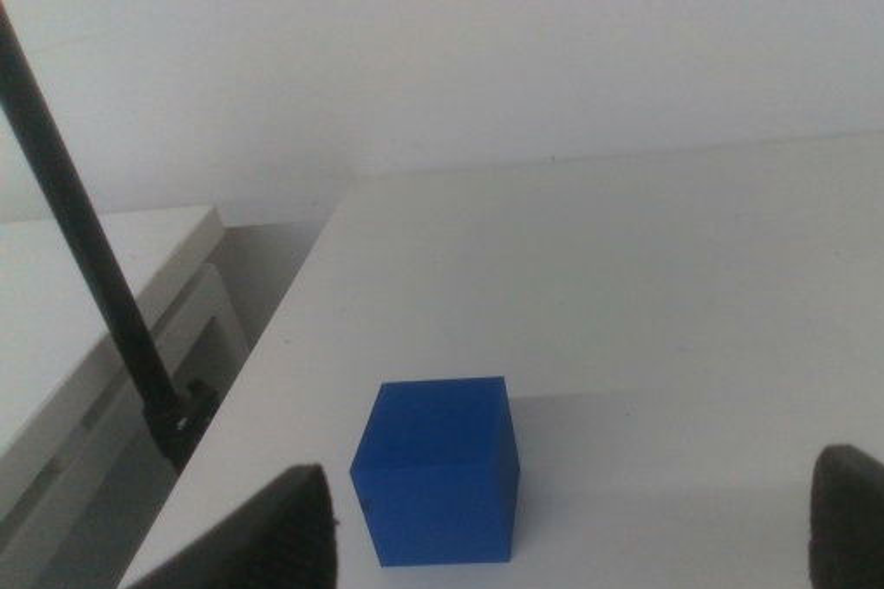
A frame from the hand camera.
Say whether the arm needs to shift left or right to align with the blue cube.
(a) right
(b) left
(b) left
Distance between end-effector fingertips and the black rod?
(a) 705 millimeters
(b) 1346 millimeters
(c) 369 millimeters
(c) 369 millimeters
How far away does the blue cube sit from the point where this was shot?
(a) 479 millimeters
(b) 252 millimeters
(b) 252 millimeters
